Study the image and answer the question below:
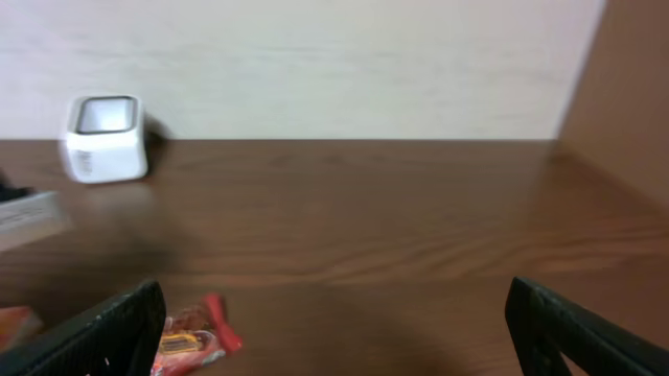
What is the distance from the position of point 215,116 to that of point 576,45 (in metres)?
0.636

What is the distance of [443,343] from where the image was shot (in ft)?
0.899

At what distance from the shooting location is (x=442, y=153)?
59.2 centimetres

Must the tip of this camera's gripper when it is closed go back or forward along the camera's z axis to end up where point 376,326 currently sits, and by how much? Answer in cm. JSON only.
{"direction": "forward", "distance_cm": 19.1}

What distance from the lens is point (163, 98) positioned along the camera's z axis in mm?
550

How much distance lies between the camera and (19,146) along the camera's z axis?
21.16 inches

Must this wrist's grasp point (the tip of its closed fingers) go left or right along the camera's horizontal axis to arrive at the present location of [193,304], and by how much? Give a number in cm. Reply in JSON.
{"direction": "left", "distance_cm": 12.0}

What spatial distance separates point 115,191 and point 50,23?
271mm

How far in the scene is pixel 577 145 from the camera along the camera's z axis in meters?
0.615

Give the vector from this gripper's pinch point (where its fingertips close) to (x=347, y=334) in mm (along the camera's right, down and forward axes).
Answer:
(13, 87, 183)

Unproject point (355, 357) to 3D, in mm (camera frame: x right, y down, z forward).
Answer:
(19, 132, 260)

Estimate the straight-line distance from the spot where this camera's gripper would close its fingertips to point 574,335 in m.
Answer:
0.057

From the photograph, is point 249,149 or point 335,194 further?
point 249,149

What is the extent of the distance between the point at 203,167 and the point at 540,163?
55.3 centimetres

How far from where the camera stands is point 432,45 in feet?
1.831

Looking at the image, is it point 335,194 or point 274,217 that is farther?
point 335,194

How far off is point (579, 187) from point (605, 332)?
54.6 cm

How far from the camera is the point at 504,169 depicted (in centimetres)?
54.5

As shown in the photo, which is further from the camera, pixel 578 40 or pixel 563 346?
pixel 578 40

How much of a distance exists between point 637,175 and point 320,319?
53.9cm

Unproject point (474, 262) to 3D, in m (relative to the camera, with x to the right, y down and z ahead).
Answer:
(0.150, 0.080, 0.356)

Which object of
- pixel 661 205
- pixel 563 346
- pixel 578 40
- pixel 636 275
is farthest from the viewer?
pixel 578 40

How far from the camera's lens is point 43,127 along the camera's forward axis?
1.806 ft

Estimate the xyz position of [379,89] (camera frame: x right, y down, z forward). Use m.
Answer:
(0.084, -0.168, 0.586)

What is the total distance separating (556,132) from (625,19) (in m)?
0.209

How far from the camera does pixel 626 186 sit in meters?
0.517

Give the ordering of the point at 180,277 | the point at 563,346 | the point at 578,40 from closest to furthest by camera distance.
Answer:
the point at 563,346 < the point at 180,277 < the point at 578,40
